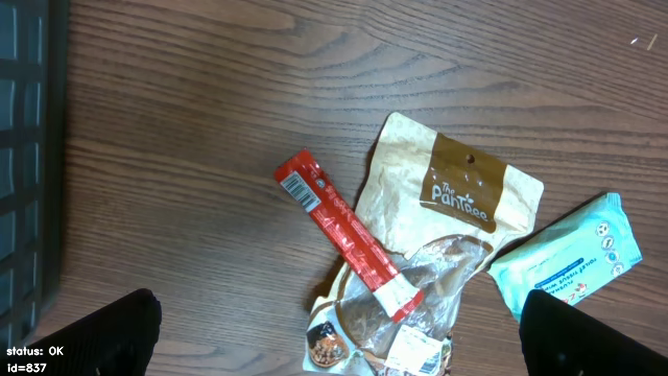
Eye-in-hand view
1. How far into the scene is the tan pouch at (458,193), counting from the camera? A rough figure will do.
It's roughly 27 centimetres from the lens.
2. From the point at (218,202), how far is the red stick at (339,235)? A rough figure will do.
About 10 centimetres, straight-line.
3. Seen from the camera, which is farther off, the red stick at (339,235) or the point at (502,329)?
The point at (502,329), it's more distant.
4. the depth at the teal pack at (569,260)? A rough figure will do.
Depth: 29 centimetres.
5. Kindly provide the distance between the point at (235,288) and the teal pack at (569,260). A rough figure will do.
Just about 29 centimetres.
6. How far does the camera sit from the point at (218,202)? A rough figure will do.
Close to 27 centimetres.
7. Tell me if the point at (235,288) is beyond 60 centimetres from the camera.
No.
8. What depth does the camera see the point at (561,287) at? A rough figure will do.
Approximately 30 centimetres.
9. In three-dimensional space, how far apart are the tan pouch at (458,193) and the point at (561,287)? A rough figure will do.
Straight line: 14 centimetres.
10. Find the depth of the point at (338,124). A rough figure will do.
Maybe 26 centimetres.
